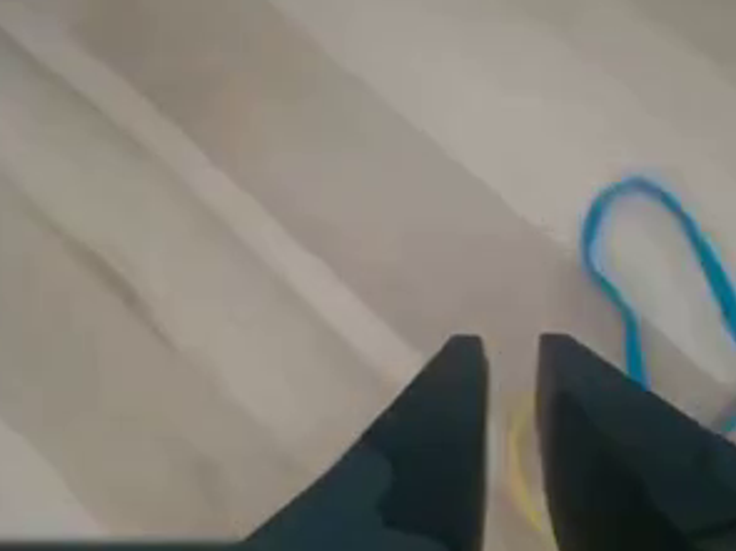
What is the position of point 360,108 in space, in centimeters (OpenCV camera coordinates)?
(-0.2, -4.8, 23.4)

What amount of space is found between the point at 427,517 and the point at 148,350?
0.599 ft

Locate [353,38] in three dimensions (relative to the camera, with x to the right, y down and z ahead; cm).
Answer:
(-0.4, -7.0, 23.7)

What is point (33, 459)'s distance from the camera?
23.5 cm

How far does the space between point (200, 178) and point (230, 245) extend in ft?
0.073

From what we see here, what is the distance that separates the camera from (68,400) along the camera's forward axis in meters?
0.235

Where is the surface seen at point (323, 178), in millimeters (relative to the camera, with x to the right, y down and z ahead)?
(-12, -28, 233)

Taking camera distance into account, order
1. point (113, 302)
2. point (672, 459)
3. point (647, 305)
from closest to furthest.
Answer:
point (672, 459)
point (647, 305)
point (113, 302)

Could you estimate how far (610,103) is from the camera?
0.730ft

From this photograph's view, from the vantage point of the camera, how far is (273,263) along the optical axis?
232mm

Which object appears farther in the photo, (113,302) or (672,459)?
(113,302)

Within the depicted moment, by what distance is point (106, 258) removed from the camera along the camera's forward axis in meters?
0.240

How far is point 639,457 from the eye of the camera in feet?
0.229

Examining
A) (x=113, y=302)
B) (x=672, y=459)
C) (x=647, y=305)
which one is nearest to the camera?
(x=672, y=459)

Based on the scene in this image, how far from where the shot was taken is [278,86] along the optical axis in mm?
239

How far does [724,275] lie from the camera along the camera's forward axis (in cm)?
21.1

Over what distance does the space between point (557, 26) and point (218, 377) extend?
13.8cm

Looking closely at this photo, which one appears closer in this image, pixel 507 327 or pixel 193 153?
pixel 507 327

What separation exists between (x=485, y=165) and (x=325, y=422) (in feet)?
0.273

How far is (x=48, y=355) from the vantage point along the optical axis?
23.8 centimetres

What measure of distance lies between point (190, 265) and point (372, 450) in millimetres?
172

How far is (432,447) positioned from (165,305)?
6.83 inches
